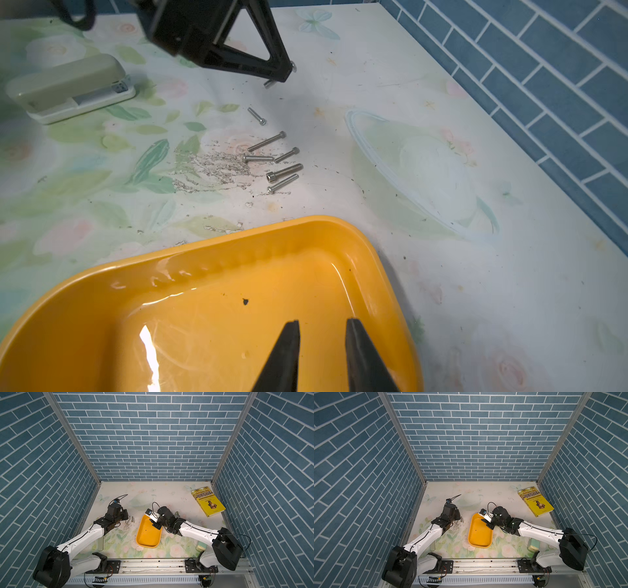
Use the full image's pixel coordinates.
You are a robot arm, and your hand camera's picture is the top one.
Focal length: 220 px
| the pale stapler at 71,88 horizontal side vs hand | Left |
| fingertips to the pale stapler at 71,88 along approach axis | 214 mm |
